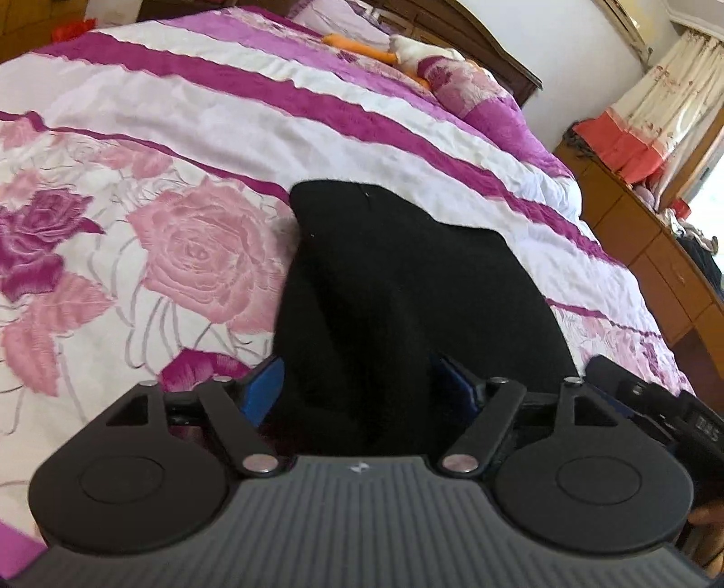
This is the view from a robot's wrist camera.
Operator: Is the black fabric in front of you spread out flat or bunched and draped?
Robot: Bunched and draped
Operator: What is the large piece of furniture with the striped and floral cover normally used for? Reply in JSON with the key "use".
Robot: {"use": "sleeping"}
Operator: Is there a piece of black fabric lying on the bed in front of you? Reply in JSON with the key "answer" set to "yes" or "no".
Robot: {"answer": "yes"}
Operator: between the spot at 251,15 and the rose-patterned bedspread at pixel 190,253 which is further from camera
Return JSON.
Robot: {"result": "spot at 251,15"}
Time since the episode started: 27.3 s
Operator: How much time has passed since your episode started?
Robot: 27.3 s
